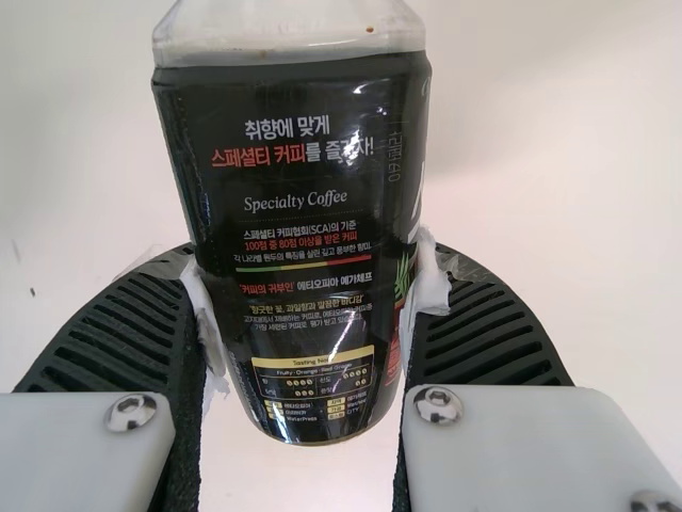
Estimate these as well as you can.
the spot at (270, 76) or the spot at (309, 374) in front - the spot at (270, 76)
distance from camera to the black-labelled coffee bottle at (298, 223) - 9 centimetres
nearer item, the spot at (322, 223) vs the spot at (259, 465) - the spot at (322, 223)
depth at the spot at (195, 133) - 8 centimetres
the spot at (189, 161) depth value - 8 centimetres
